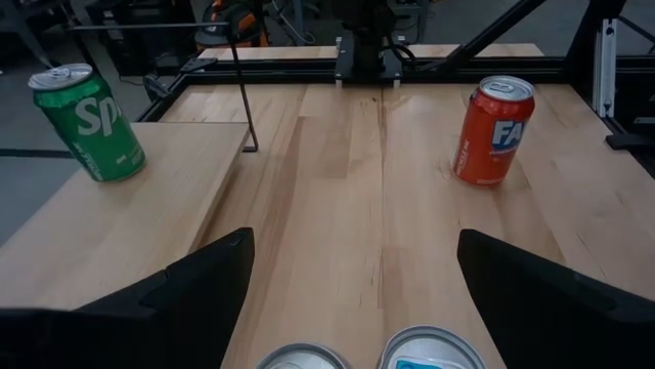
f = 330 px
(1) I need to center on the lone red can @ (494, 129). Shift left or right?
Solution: Right.
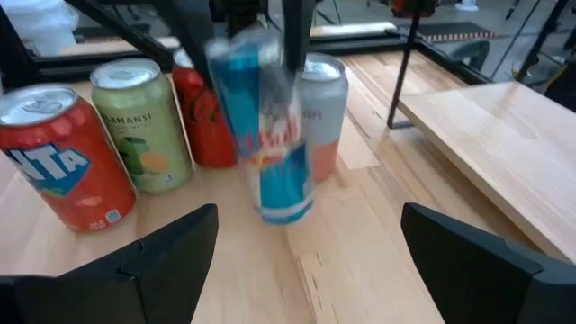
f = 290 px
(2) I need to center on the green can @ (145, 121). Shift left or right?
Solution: Left.
